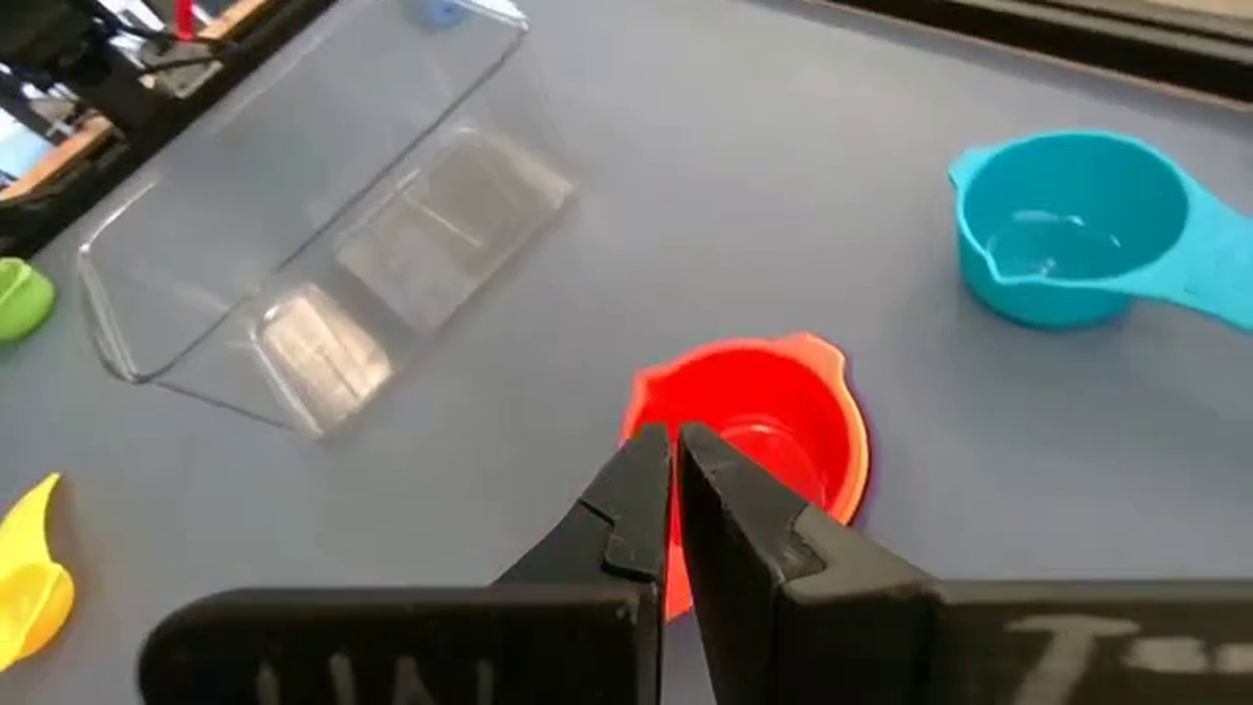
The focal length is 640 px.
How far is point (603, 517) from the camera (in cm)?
7.1
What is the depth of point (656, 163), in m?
0.34
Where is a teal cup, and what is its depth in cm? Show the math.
Position in the image: (1067, 218)
Opposite edges: (1100, 320), (1102, 132)
Apparent span = √((1102 - 1100)² + (320 - 132)²) = 188 px
True span ≈ 6.8 cm
Depth = focal length × true span / apparent span = 640 × 6.8 / 188 = 23.1 cm
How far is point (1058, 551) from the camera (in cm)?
20.7
